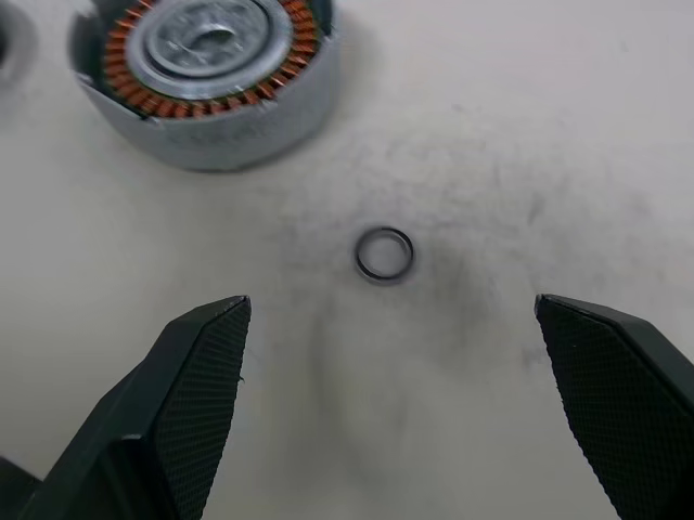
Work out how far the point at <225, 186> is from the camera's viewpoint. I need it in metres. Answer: Estimated at 0.155 metres.
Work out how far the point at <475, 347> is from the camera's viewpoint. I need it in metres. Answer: Estimated at 0.129 metres.
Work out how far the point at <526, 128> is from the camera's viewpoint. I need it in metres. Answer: Estimated at 0.160 metres.
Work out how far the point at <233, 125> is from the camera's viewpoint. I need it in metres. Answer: Estimated at 0.135 metres.
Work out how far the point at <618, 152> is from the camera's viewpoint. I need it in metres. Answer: Estimated at 0.155 metres.
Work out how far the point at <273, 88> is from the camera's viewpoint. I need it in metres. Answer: Estimated at 0.146 metres.
